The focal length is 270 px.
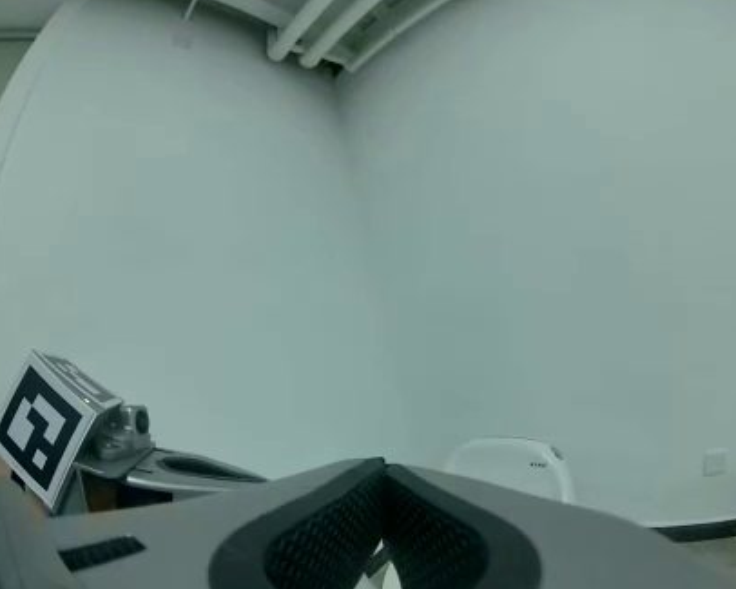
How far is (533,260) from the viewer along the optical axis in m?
0.788

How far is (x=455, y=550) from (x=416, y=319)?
3.564ft

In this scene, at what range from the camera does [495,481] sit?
583mm

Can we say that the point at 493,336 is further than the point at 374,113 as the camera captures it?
No

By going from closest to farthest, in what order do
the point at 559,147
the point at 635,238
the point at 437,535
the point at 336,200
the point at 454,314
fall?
the point at 437,535
the point at 635,238
the point at 559,147
the point at 454,314
the point at 336,200

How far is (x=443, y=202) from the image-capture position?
1.022 meters

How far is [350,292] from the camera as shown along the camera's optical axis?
1135mm

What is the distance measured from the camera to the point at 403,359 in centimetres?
118.5

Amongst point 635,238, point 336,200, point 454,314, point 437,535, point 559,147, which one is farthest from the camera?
point 336,200

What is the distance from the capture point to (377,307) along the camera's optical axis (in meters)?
1.223

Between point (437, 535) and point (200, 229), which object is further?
point (200, 229)

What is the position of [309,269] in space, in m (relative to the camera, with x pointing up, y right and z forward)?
(0.096, -0.220, 1.027)

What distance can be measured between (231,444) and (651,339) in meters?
1.232

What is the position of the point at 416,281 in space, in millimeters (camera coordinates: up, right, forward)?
(55, 198, 1125)

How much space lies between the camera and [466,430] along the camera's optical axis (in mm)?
960

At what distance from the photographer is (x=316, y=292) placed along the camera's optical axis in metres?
1.020

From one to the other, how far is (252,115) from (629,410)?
1713mm

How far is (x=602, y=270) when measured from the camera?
0.637 m

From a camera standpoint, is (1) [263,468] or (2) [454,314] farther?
(2) [454,314]

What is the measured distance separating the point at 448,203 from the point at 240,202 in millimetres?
747

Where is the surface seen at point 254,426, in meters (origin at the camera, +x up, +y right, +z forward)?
(-0.381, -0.343, 0.728)

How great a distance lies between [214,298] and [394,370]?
0.781m

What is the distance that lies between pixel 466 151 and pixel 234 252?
0.885 metres
